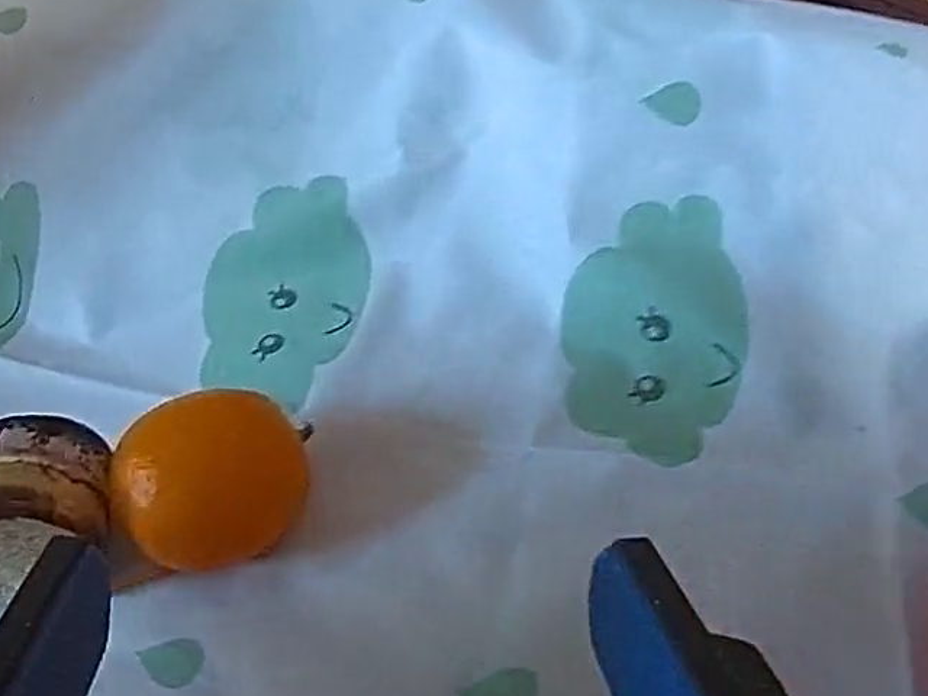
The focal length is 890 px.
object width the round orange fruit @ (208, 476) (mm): 39
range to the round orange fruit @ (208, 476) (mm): 164
